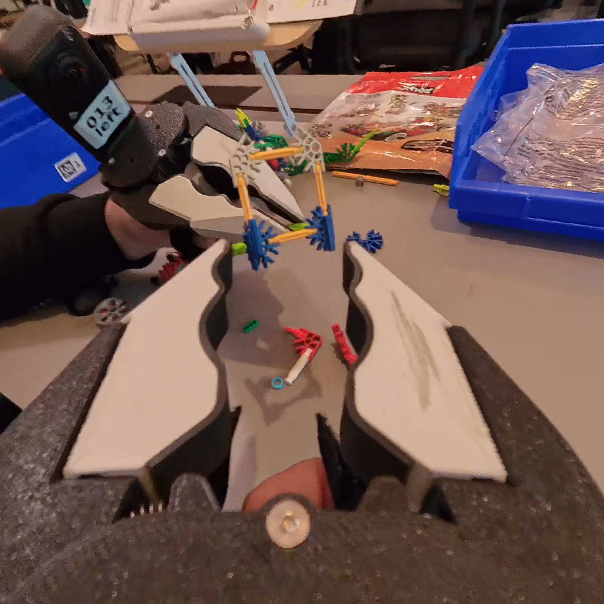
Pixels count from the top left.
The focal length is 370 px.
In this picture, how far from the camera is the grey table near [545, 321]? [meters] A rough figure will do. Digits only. 0.29
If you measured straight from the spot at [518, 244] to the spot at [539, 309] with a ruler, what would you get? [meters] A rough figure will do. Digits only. 0.08
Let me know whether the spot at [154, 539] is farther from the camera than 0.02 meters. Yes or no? yes
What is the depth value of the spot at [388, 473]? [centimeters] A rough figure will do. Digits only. 7
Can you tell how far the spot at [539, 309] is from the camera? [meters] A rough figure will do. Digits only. 0.30
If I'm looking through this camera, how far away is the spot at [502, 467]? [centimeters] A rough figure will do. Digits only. 7
